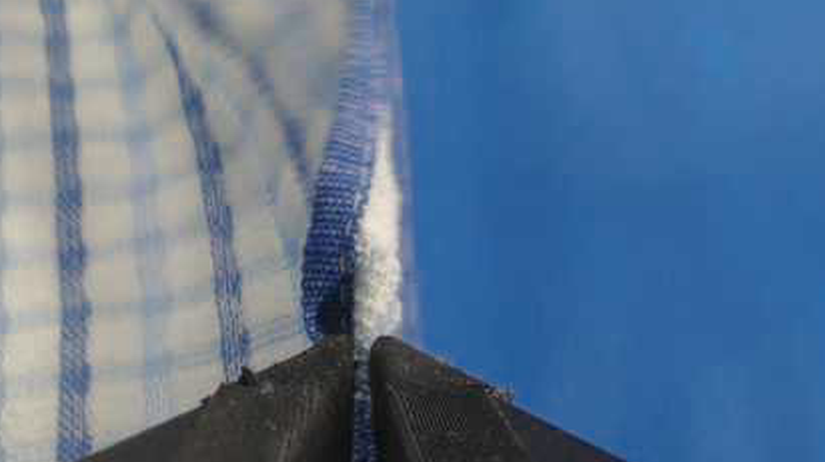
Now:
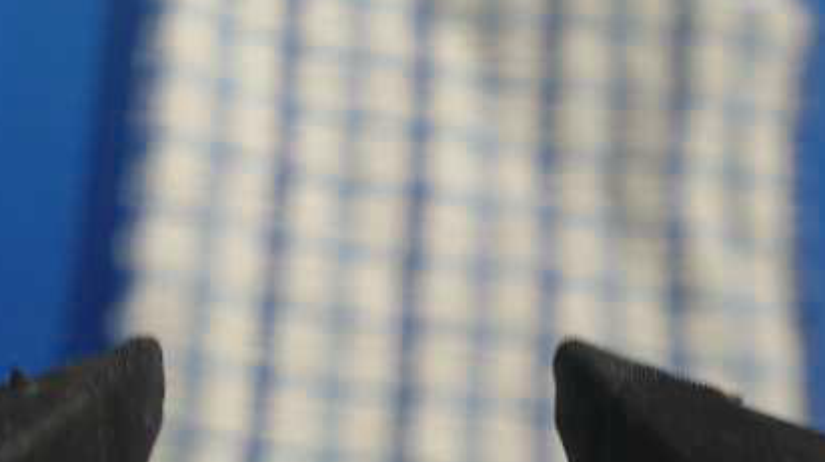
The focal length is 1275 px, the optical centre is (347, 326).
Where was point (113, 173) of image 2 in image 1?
out of view
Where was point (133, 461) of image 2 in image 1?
on the gripper
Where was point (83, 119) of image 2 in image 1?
out of view
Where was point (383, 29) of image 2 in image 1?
out of view
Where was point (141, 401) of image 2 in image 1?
on the gripper
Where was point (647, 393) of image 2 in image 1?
on the gripper
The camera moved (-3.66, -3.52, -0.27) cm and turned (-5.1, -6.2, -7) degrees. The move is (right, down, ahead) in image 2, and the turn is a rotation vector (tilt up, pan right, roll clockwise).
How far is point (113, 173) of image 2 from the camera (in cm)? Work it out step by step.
In image 1: out of view, so can't triangulate
Depth by eye: about 24.2 cm
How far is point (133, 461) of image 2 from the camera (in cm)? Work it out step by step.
In image 1: it moves with the camera, so can't triangulate
Depth by eye: about 15.2 cm
